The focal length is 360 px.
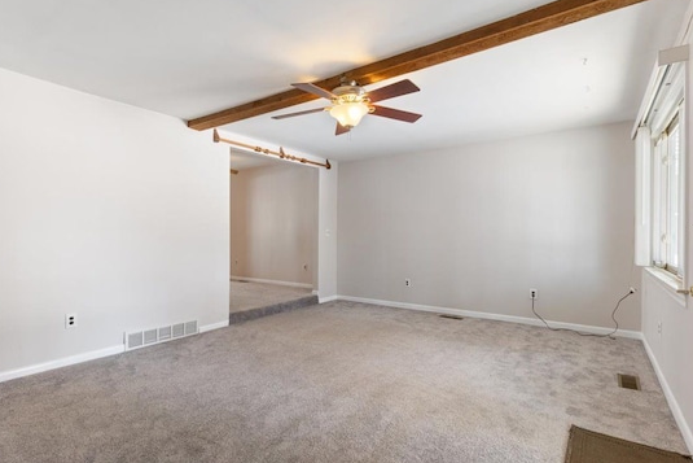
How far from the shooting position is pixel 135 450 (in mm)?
1887

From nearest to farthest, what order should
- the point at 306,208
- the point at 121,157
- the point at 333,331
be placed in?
the point at 121,157 → the point at 333,331 → the point at 306,208

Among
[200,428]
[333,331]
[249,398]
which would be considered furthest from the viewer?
[333,331]

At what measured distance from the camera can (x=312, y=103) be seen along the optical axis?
11.7 feet

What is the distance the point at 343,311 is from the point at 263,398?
2.94 metres

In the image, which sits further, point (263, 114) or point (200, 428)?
point (263, 114)

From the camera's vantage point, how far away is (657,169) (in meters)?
3.62

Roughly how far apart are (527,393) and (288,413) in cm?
175

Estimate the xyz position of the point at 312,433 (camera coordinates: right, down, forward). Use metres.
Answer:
(-0.20, 1.18, 2.09)

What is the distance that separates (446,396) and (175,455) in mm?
1794

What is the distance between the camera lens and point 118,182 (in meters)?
3.50

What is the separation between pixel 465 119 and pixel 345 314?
3003mm

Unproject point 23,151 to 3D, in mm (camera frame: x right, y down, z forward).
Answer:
(-2658, -660, 2897)

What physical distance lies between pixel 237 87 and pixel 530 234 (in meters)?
3.90

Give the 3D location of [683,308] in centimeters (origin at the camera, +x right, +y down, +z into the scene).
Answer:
(201, 46, 225)

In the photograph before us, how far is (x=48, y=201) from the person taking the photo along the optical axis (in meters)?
3.03

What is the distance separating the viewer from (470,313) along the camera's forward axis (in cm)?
516

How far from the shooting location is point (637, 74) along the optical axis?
9.79ft

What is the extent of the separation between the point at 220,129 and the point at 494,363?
3.95 m

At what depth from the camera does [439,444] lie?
2.02 meters

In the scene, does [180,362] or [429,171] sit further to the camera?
[429,171]

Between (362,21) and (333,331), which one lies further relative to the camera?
(333,331)

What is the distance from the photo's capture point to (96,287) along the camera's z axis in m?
3.34
